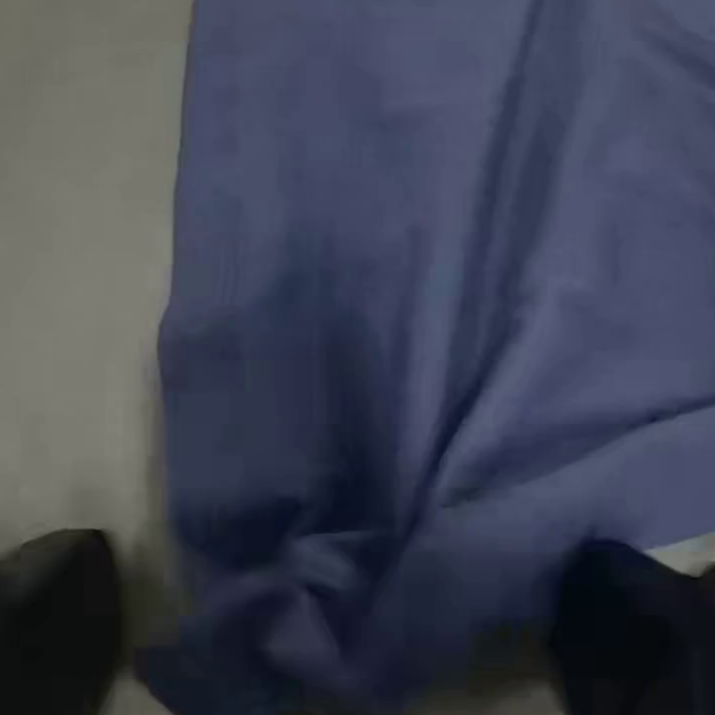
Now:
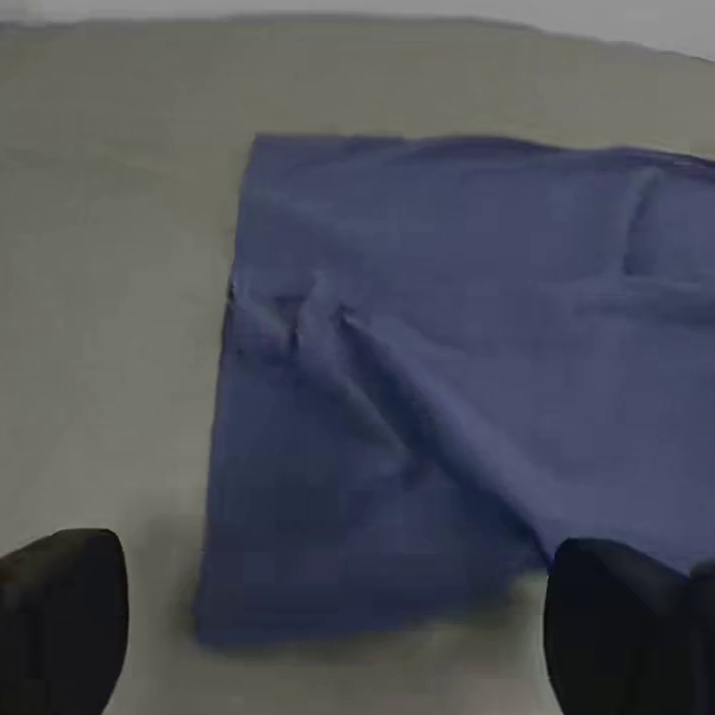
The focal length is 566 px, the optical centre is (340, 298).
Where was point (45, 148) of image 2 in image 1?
out of view
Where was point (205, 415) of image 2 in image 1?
[176, 19]
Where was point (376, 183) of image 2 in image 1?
out of view
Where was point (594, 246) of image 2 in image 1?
out of view
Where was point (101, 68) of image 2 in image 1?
out of view
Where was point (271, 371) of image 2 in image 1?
out of view
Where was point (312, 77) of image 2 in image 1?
out of view
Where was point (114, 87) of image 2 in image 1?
out of view
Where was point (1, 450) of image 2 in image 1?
out of view
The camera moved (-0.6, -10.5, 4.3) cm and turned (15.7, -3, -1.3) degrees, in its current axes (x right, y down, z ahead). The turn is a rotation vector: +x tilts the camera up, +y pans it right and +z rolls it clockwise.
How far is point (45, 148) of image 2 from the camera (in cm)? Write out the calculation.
In image 1: out of view, so can't triangulate
Depth ≈ 39.3 cm
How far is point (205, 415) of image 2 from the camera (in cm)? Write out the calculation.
In image 1: (176, 19)
Lens distortion: too large to triangulate
Depth ≈ 21.3 cm
